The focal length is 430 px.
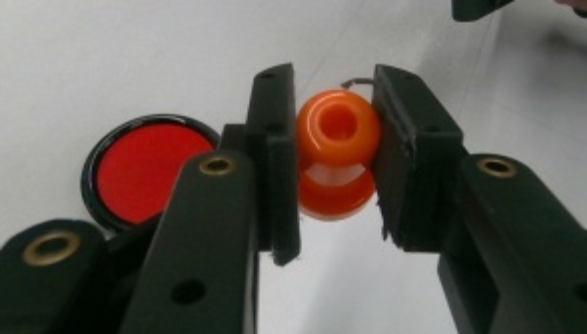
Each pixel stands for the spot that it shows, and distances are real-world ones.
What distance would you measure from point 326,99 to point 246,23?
0.206 meters

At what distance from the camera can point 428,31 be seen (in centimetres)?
30.7

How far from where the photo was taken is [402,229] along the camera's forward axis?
0.276ft

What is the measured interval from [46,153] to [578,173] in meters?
0.293

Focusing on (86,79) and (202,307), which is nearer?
(202,307)

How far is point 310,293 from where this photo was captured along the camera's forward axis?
0.194 m

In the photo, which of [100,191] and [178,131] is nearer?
[100,191]

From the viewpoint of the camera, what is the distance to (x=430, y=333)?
0.191 metres

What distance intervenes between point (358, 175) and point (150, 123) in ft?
0.474

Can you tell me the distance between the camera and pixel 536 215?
2.42 inches

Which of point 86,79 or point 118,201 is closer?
point 118,201

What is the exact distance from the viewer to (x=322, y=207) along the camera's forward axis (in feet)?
0.340

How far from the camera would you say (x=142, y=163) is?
0.204m

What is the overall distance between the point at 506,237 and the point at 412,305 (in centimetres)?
15.1

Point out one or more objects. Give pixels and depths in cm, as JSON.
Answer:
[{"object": "small orange bottle", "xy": [336, 153], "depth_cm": 9.7}]

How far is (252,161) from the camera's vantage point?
7.8 centimetres

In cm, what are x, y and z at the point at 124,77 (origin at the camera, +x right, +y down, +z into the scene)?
(-9.6, -5.1, 24.6)

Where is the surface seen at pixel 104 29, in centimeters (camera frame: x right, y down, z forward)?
(-11.6, -8.5, 26.4)
